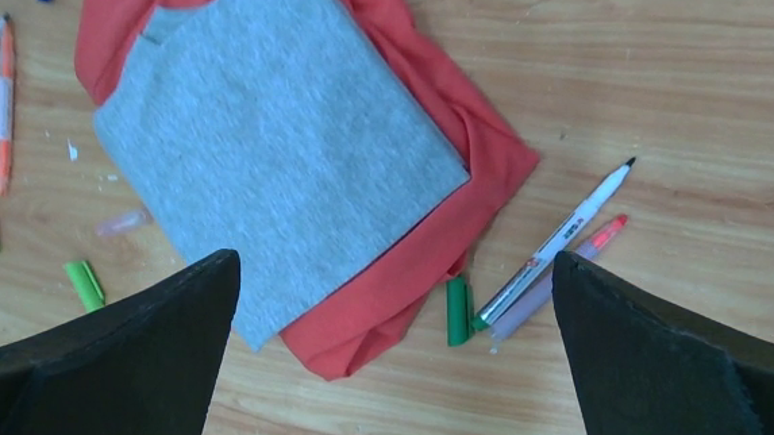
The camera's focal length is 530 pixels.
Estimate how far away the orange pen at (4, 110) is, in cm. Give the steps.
Physical size ≈ 13.6 cm
Opposite edges: (2, 195), (7, 22)
Apparent size = √((7 - 2)² + (195 - 22)²) = 173 px
Depth = focal length × physical size / apparent size = 530 × 13.6 / 173 = 41.7 cm
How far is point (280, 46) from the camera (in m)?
0.314
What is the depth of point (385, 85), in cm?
30.3
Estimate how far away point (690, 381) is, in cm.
7.9
